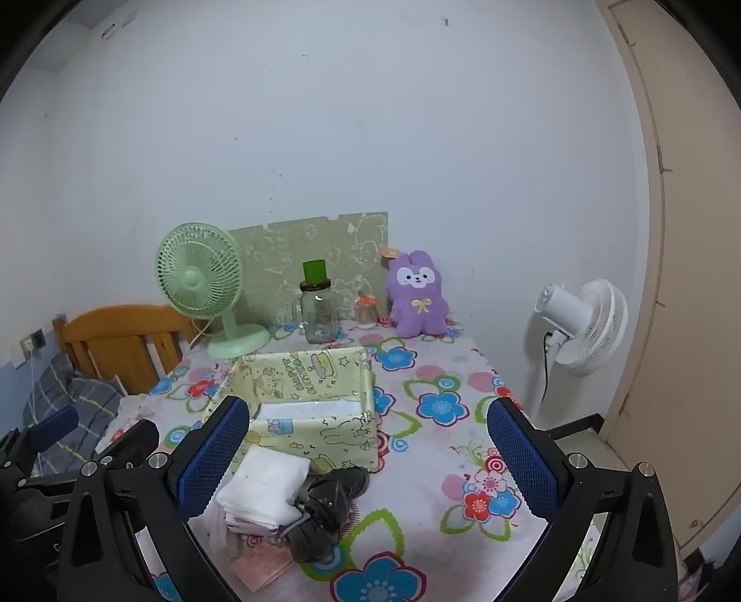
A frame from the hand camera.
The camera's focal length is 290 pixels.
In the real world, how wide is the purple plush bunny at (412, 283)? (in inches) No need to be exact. Around 5 inches, I'd say.
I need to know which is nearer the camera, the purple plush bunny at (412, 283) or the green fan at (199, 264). The green fan, I think.
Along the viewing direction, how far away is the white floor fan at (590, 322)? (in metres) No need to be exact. 0.58 metres or so.
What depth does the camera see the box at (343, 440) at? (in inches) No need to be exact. Approximately 11 inches.
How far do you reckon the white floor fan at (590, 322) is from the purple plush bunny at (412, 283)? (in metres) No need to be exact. Close to 0.50 metres.
